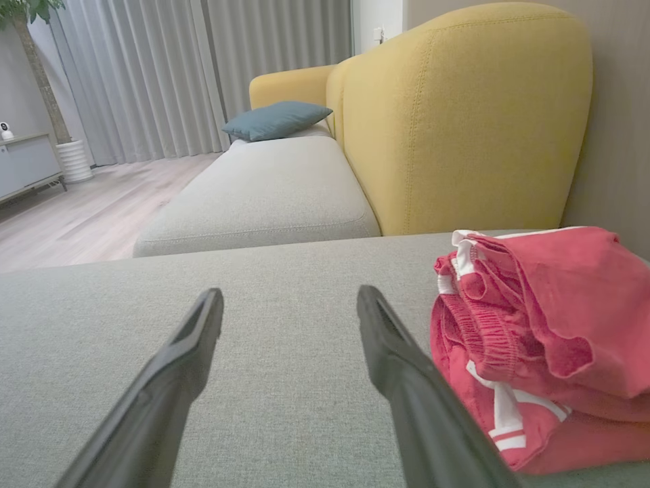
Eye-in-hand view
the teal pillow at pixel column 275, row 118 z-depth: 174 cm
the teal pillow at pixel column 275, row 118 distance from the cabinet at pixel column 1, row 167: 206 cm
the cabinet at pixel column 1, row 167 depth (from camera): 210 cm
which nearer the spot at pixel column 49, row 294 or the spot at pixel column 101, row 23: the spot at pixel column 49, row 294
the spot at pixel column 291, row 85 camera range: 274 cm
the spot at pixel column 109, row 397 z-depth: 26 cm
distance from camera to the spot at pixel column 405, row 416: 7 cm
